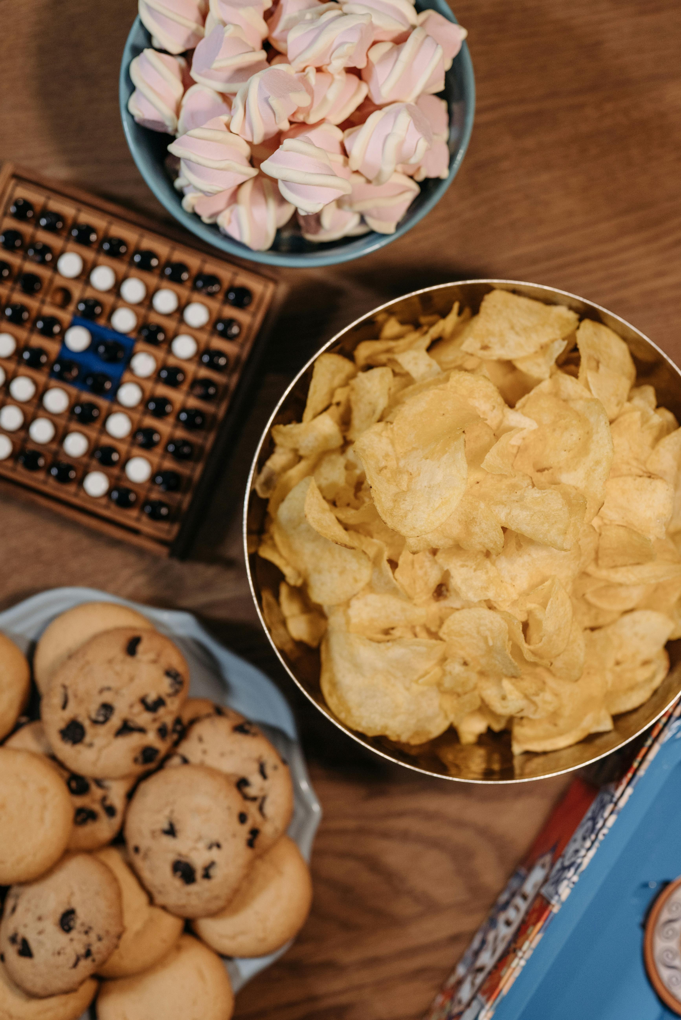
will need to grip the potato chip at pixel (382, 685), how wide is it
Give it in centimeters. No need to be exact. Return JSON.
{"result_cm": 4}
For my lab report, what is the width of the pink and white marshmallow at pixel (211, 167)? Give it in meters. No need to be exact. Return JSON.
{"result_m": 0.03}
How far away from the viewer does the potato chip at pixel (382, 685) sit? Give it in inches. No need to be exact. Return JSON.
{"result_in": 18}
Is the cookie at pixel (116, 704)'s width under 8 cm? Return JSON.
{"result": true}
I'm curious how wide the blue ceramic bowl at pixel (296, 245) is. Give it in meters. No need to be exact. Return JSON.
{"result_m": 0.13}
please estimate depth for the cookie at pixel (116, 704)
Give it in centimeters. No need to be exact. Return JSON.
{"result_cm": 48}
